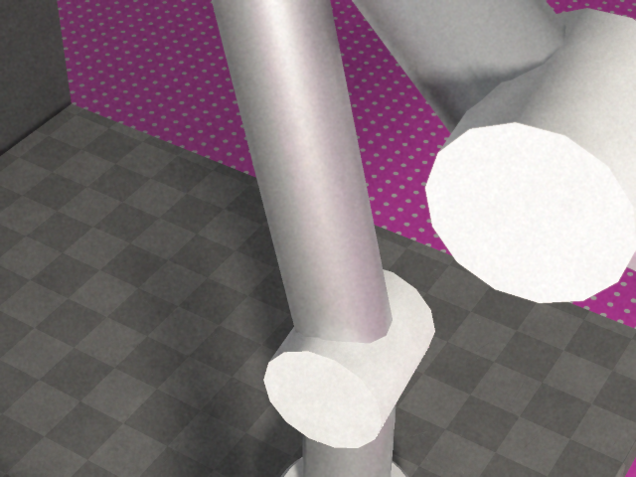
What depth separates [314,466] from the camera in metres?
0.930

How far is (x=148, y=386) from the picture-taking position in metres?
1.126

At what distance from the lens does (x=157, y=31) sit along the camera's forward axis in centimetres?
294.2

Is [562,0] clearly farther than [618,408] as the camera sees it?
Yes

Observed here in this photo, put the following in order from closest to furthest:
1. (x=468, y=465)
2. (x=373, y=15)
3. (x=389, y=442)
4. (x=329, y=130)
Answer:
(x=373, y=15) < (x=329, y=130) < (x=389, y=442) < (x=468, y=465)

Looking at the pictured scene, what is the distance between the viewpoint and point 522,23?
1.722ft

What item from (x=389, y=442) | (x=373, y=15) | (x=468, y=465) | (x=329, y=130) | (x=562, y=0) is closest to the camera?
(x=373, y=15)

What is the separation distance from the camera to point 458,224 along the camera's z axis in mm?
525

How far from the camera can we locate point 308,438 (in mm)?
918

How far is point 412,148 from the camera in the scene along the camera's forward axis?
2.607 m

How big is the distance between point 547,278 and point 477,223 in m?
0.037

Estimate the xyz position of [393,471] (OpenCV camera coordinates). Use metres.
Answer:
(0.060, 0.185, 1.012)

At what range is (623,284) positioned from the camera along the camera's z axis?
7.548 feet

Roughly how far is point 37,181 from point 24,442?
360mm

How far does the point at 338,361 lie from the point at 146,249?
1.585 feet

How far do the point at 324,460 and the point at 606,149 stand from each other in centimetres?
48.7

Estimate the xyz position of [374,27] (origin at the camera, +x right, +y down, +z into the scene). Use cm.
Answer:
(2.5, -9.4, 56.5)

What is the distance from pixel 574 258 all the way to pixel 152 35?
251.3 centimetres

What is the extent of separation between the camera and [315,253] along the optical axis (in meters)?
0.795

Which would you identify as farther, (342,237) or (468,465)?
(468,465)

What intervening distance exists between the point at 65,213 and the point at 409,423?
0.439 m

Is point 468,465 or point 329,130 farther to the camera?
point 468,465

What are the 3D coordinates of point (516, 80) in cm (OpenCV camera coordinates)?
(8.0, -6.3, 51.3)
